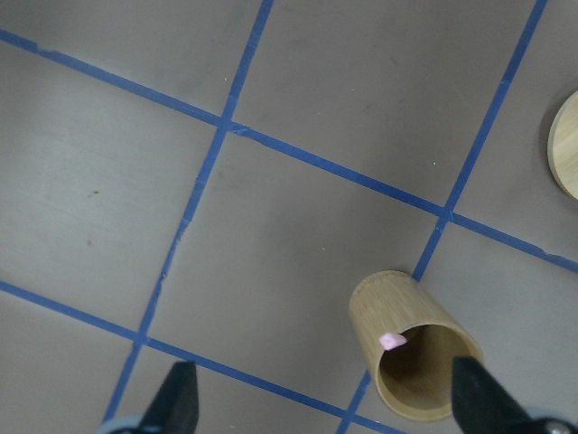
Input: what depth is the spot at pixel 2,52 at
Measure in cm. Tell me briefly.
Output: Depth: 39.4 cm.
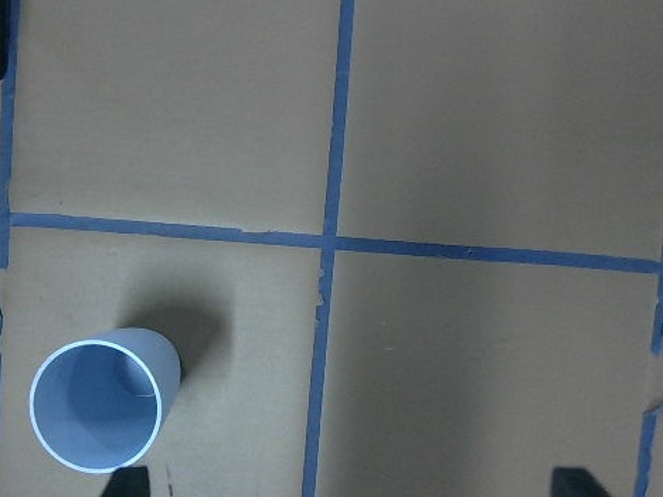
Input: what depth is the spot at pixel 182,390 at
Measure in cm. Tell me briefly.
Output: Depth: 48.2 cm.
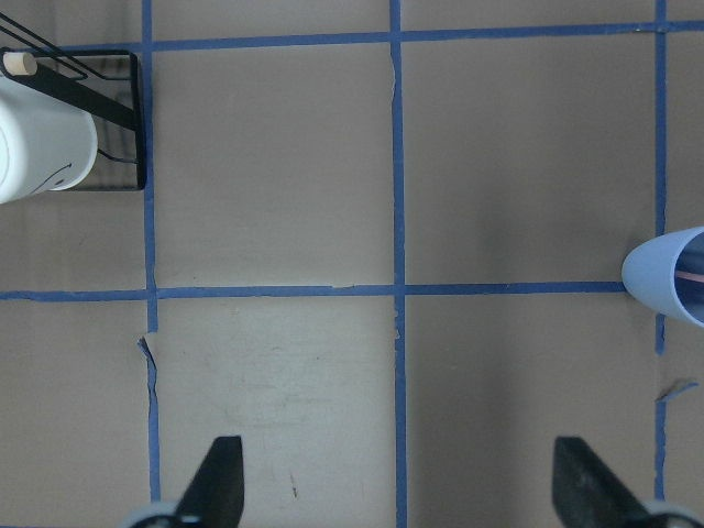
Input: what depth is the spot at pixel 417,188 at
Measure in cm. Tell me briefly.
Output: Depth: 48.0 cm.
